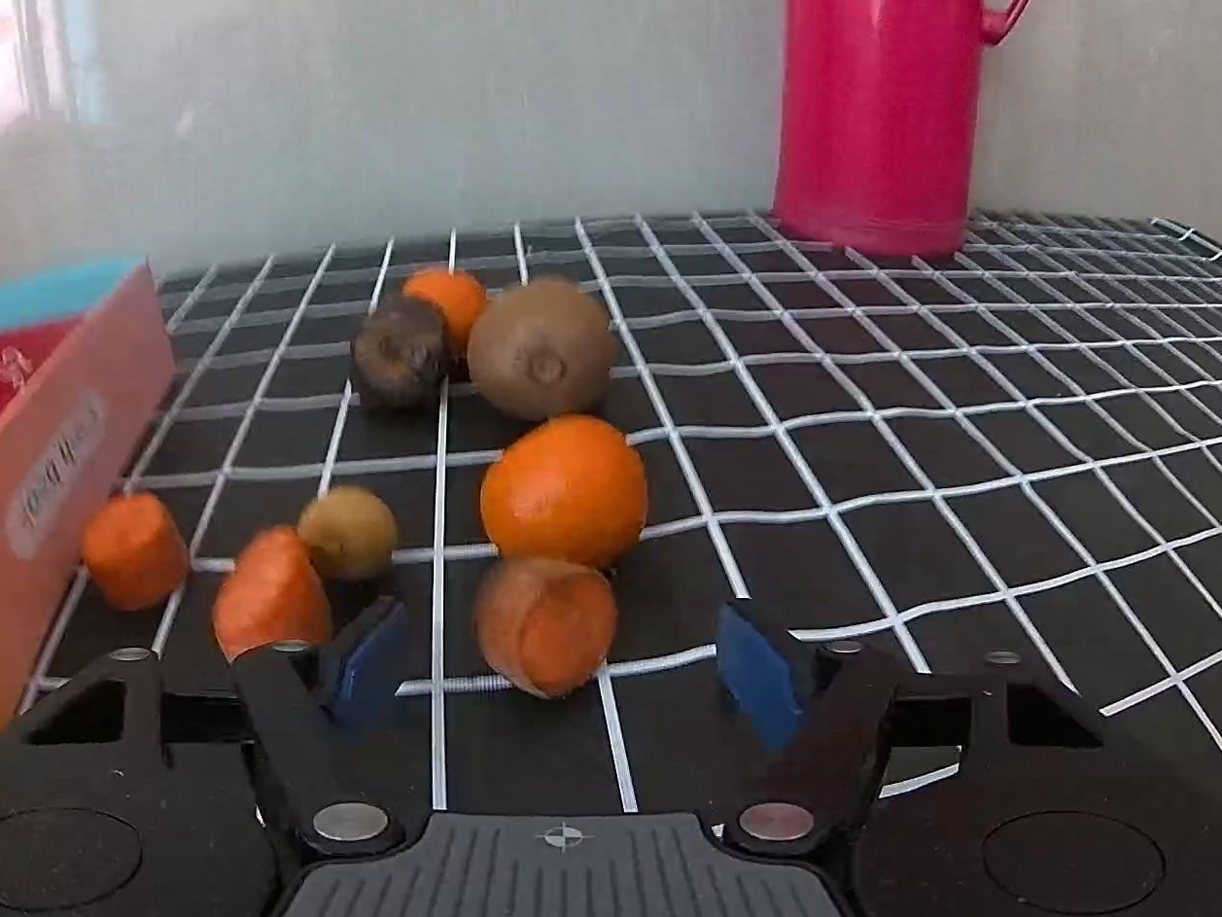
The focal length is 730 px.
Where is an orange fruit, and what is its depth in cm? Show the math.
Location: (567, 492)
Edge pixels: (483, 478), (648, 498)
Span in pixels = √((648 - 483)² + (498 - 478)²) = 166 px
True span ≈ 4.1 cm
Distance from the camera = focal length × true span / span in pixels = 730 × 4.1 / 166 = 18.0 cm
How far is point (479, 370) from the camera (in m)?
0.237
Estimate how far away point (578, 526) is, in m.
0.169
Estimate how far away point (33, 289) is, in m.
0.259
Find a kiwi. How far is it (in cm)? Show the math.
Location: (541, 351)
Edge pixels: (468, 367), (612, 331)
Span in pixels = √((612 - 468)² + (367 - 331)²) = 148 px
True span ≈ 4.9 cm
Distance from the camera = focal length × true span / span in pixels = 730 × 4.9 / 148 = 24.2 cm
